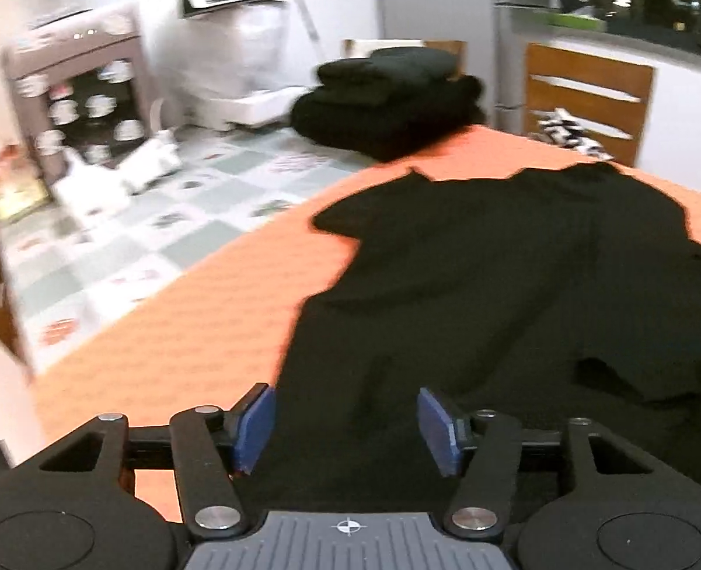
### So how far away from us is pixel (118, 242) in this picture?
Estimated at 542 mm.

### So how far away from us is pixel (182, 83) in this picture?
Estimated at 930 mm.

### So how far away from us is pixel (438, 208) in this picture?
Estimated at 473 mm.

